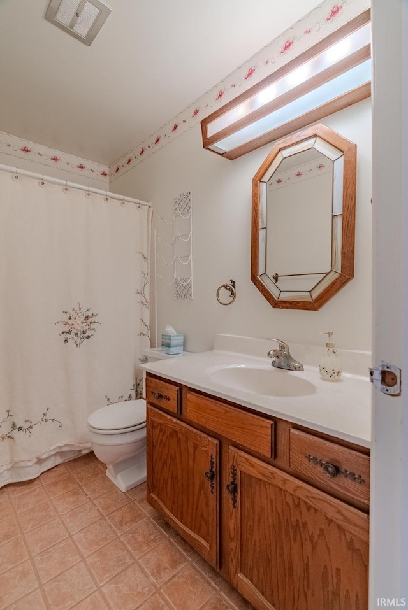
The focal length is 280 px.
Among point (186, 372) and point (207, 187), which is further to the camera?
point (207, 187)

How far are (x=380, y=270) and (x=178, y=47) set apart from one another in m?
1.65

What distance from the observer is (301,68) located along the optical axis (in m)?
1.13

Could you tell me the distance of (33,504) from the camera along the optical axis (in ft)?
5.19

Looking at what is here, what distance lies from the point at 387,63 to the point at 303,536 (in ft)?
3.72

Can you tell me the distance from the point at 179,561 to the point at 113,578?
10.9 inches

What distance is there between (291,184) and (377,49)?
88 centimetres

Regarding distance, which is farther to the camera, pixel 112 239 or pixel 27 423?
pixel 112 239

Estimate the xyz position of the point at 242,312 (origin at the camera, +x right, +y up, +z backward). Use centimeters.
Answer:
(22, -4, -158)

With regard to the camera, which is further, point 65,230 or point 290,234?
point 65,230

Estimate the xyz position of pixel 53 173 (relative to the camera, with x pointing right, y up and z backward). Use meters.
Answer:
(-1.31, 1.15, -2.41)

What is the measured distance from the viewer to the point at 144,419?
168cm

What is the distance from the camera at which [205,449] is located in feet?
3.61

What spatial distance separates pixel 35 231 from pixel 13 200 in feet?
0.68

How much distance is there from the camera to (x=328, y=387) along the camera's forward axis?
1.04m

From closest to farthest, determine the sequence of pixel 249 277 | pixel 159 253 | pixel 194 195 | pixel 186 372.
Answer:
pixel 186 372 < pixel 249 277 < pixel 194 195 < pixel 159 253

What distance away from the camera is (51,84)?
1672 millimetres

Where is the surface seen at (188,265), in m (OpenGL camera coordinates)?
(-0.11, 0.27, -1.92)

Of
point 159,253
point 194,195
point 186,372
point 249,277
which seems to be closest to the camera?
point 186,372

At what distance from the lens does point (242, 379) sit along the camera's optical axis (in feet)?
4.41

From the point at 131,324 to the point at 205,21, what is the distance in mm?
1830

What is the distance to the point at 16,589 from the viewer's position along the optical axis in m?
1.10

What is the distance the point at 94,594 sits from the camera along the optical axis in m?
1.09
